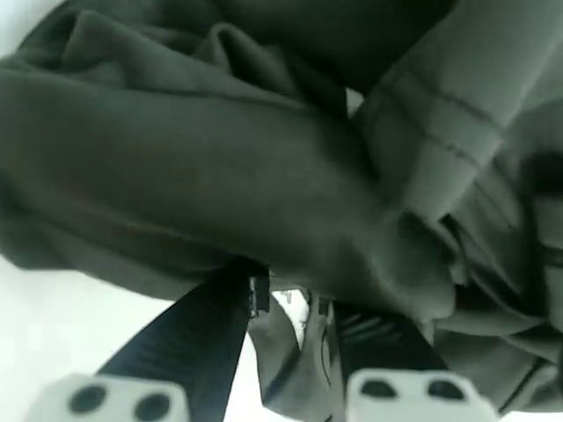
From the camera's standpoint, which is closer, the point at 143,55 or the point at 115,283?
the point at 143,55

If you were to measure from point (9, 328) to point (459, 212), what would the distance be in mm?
158

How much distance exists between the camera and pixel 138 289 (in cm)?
13.2

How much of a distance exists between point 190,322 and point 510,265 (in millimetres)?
91

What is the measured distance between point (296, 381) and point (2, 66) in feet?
0.446

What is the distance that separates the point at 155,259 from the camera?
4.92 inches

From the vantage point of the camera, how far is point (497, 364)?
5.40 inches

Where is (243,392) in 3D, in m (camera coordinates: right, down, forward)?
(-0.018, 0.071, 0.156)

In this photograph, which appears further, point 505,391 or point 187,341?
point 505,391

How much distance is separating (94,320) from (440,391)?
0.119m

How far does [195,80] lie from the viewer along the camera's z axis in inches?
4.10

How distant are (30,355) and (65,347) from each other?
1.4cm

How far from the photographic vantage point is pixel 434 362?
85 millimetres

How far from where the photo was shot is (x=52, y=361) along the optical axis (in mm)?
148

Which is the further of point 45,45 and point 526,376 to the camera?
point 526,376

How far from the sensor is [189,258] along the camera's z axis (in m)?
0.125

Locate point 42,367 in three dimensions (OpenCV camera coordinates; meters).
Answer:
(-0.093, 0.059, 0.149)

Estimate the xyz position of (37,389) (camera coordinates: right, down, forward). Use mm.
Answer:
(-98, 69, 153)

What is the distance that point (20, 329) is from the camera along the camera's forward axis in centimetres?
14.3

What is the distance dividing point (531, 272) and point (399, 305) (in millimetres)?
43

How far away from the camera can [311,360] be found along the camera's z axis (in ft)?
0.475
